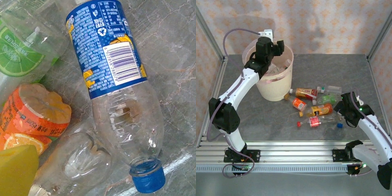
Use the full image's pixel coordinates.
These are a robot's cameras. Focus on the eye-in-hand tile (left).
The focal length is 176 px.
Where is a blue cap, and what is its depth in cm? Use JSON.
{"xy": [147, 179], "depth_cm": 15.1}
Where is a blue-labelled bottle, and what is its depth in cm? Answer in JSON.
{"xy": [110, 67], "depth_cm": 14.1}
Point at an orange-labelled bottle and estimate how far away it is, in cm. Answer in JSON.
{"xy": [25, 116], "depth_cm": 15.3}
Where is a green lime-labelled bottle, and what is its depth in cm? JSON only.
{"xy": [7, 58], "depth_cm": 16.2}
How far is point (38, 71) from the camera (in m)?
0.185
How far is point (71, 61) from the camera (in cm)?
21.0
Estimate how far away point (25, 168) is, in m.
0.083
